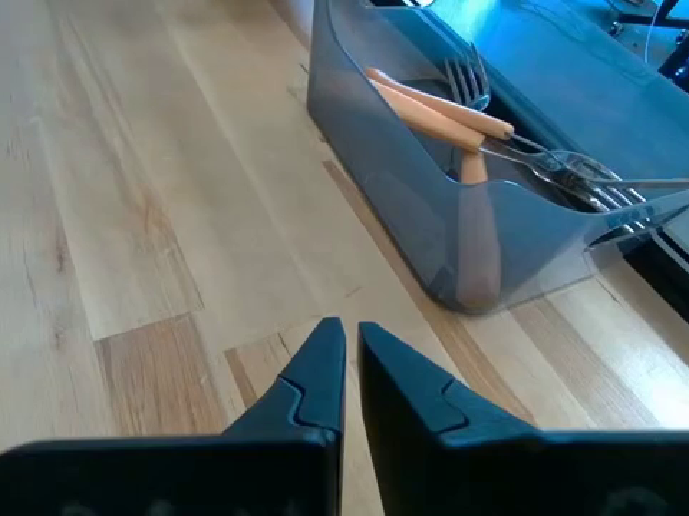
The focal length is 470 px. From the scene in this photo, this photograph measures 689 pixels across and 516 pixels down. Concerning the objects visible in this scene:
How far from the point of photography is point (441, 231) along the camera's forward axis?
0.204 meters

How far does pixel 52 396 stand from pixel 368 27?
0.859 feet

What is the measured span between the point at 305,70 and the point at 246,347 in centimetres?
21.0

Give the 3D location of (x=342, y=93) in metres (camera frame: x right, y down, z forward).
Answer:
(-0.001, -0.086, 0.246)

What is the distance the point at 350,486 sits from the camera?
0.164 m

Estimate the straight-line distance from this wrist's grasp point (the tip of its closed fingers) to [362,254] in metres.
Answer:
0.123

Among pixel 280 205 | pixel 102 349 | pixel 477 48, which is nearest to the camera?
pixel 102 349

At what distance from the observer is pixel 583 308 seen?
0.805 ft

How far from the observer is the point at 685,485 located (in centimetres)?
3.8

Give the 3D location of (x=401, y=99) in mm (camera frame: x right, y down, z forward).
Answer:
(31, -89, 263)

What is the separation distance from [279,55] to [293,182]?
125mm

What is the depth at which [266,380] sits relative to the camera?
0.588ft

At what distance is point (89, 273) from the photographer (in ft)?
0.612

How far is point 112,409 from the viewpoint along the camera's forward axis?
158mm

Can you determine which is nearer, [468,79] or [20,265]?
[20,265]

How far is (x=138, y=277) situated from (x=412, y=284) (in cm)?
12.5

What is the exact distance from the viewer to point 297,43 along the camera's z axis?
0.336 metres

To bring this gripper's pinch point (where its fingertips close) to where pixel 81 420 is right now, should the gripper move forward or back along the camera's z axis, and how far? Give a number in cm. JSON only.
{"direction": "forward", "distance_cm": 4.3}

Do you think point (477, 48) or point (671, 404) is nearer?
point (671, 404)

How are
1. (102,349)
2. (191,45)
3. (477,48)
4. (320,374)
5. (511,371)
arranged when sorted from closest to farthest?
(320,374) < (102,349) < (511,371) < (191,45) < (477,48)

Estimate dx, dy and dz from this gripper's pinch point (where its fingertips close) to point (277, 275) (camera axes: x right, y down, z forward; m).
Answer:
(-0.034, -0.011, 0.101)

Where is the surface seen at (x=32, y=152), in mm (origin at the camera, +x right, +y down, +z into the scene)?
(-152, -51, 216)

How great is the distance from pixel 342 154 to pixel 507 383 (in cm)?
14.6

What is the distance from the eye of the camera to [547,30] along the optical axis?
288 mm

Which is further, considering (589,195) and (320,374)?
(589,195)

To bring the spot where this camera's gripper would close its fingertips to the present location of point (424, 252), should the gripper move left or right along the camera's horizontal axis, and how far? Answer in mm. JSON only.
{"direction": "right", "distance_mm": 33}

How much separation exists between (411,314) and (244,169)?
0.115 metres
